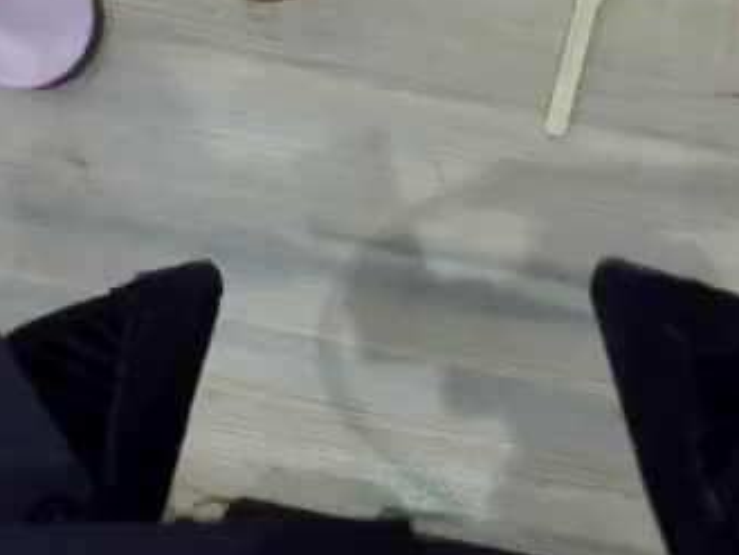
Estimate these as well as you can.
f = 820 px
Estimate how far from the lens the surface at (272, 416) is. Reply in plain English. 0.472 m or so.
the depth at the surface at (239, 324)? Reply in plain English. Looks like 0.467 m.
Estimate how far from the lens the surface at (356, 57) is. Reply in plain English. About 0.446 m from the camera.
